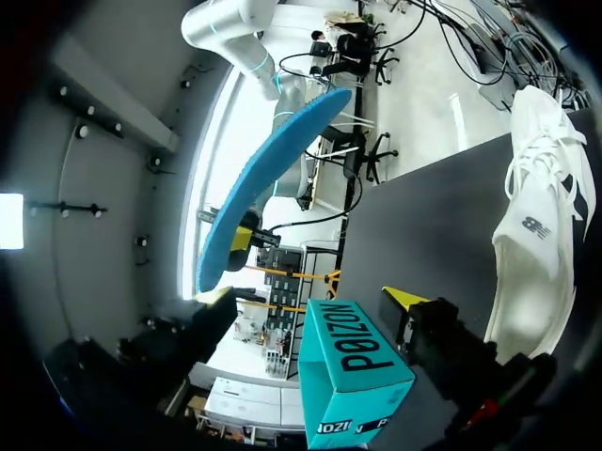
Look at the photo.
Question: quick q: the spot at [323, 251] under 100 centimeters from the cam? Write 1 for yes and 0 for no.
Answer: 0

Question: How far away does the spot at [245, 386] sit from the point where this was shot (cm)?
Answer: 226 centimeters

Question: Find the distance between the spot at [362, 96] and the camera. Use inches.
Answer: 125 inches

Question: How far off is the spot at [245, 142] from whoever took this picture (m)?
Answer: 2.96 meters

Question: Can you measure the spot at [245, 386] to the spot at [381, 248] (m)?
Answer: 3.34 meters

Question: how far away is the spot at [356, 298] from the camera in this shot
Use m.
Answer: 0.62 meters

